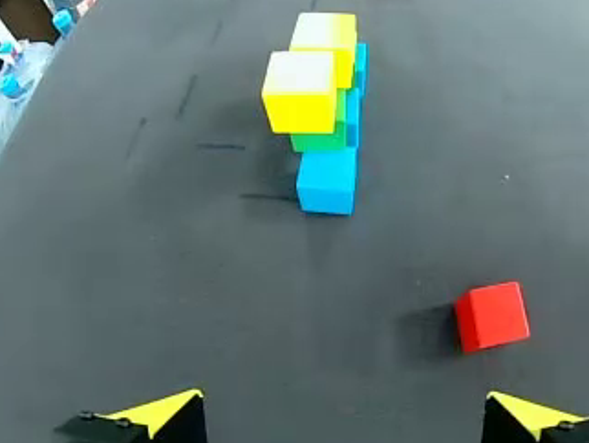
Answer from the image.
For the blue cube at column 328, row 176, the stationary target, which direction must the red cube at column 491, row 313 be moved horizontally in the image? Left
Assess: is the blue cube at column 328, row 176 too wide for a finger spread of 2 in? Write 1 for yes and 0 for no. 0
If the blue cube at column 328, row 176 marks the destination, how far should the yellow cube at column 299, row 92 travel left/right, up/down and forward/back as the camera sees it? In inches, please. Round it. Right by 0 in, down by 1 in, forward by 2 in
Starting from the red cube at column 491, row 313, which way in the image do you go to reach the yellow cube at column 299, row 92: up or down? Up
